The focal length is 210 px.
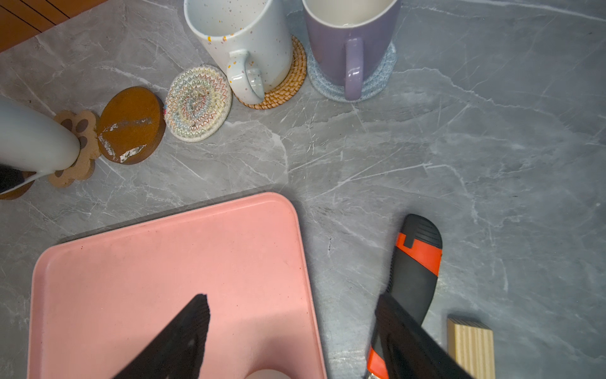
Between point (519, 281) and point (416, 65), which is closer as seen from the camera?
point (519, 281)

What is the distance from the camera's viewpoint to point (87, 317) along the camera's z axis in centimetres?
27.7

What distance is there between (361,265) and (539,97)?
0.241 metres

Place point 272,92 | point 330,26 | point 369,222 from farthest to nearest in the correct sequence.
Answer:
point 272,92, point 369,222, point 330,26

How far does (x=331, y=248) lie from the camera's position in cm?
23.2

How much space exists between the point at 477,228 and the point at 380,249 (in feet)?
0.305

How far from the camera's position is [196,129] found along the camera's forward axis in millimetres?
286

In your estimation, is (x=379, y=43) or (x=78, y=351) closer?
(x=379, y=43)

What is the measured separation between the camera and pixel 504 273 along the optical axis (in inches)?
7.74

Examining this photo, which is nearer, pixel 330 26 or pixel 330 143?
pixel 330 26

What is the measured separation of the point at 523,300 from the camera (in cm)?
19.0

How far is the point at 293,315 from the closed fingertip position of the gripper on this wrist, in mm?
153

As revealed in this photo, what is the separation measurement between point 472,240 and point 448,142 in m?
0.095

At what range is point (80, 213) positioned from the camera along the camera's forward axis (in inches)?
12.27

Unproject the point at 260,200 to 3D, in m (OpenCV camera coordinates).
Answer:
(-0.042, 0.019, 0.251)

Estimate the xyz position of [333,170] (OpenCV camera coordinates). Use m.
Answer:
(0.043, -0.014, 0.245)

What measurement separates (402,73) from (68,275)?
0.502 meters

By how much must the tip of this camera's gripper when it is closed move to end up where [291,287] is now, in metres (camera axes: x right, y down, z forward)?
(-0.004, 0.055, 0.136)

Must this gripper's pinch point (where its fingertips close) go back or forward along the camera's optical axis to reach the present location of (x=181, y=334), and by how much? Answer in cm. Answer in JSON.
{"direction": "back", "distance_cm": 2.2}

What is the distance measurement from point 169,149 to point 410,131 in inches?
12.20

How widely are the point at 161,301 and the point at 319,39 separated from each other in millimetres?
324

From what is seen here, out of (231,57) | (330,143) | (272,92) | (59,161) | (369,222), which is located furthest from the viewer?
(59,161)

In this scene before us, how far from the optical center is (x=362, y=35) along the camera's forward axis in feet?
0.571

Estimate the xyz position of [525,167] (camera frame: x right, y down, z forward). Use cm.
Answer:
(22.5, -1.4, 20.7)

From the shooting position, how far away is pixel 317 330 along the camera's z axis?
20.8cm

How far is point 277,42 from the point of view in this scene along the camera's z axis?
209 millimetres

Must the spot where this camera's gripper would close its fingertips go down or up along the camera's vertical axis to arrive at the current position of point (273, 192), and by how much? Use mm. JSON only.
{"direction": "up", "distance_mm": 41}
